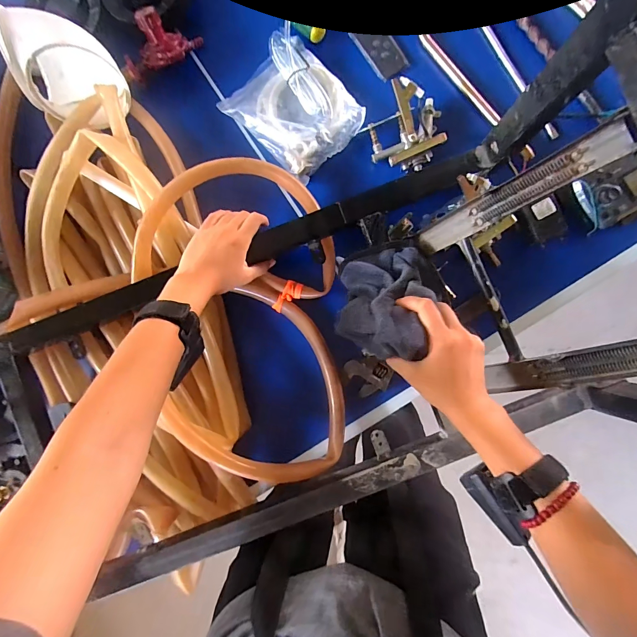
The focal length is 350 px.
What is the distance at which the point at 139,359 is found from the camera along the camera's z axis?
11.09 inches

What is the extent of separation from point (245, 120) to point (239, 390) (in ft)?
1.238

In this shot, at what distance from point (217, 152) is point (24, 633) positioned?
0.571 m

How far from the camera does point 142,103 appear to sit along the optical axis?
1.724ft

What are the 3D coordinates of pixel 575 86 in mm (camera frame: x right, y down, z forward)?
(211, -190, 286)

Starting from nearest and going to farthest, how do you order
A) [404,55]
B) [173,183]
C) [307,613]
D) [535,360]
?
[307,613] < [535,360] < [173,183] < [404,55]

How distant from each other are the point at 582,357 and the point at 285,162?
0.428 meters

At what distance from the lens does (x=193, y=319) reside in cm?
34.5

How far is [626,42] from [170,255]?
49.0 centimetres

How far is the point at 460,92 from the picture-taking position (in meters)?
0.479

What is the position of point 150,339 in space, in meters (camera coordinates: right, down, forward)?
(-0.146, 0.018, 0.303)

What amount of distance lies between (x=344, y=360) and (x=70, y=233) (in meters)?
0.426

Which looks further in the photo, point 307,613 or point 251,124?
point 251,124

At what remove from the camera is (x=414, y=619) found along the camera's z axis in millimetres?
329

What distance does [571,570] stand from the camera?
26.1 cm

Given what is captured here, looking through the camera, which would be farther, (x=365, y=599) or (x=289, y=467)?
(x=289, y=467)

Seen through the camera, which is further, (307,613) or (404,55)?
(404,55)

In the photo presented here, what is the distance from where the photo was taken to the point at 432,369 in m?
0.340

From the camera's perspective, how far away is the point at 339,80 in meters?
0.489

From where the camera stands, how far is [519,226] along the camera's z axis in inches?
17.90

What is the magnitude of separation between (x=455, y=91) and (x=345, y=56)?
16.2 cm

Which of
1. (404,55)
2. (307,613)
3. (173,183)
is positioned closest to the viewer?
(307,613)

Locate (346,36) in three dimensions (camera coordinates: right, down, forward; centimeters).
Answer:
(4.0, -39.9, 49.3)
